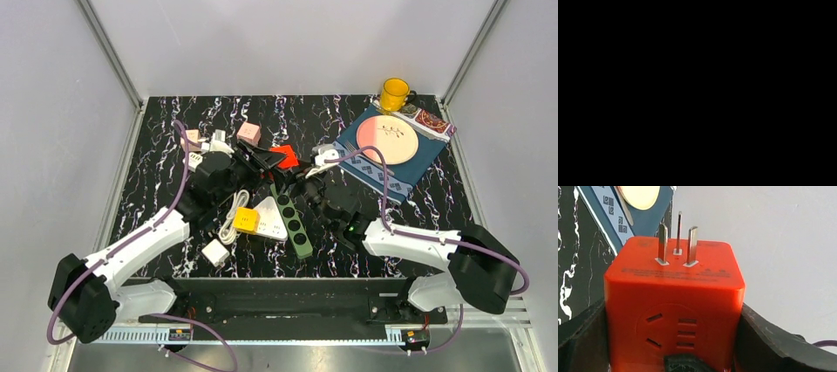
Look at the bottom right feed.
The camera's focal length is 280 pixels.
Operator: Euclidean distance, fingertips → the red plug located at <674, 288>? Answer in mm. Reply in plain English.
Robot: Distance from the claw tips to the red plug located at <674, 288> is estimated at 41 millimetres.
